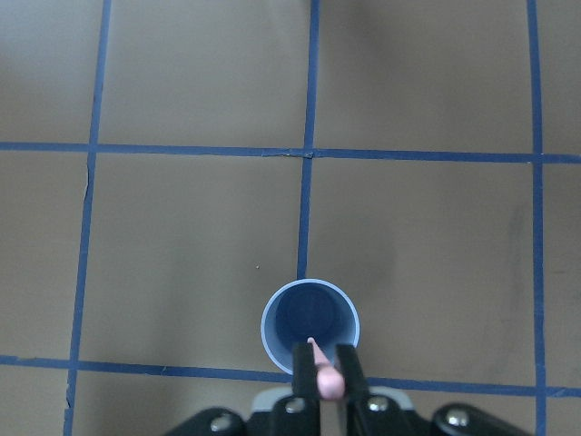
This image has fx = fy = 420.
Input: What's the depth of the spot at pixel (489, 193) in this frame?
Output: That's 43.9 cm.
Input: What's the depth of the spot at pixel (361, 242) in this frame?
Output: That's 44.3 cm.
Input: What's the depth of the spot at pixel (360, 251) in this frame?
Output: That's 44.2 cm.
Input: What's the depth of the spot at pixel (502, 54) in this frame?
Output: That's 45.3 cm.
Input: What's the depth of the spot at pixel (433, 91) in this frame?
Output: That's 45.4 cm.
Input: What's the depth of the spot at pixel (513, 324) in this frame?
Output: That's 42.5 cm.
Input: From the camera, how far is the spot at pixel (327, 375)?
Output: The spot at pixel (327, 375) sits about 14.1 cm away.
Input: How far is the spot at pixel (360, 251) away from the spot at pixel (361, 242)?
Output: ~0.9 cm
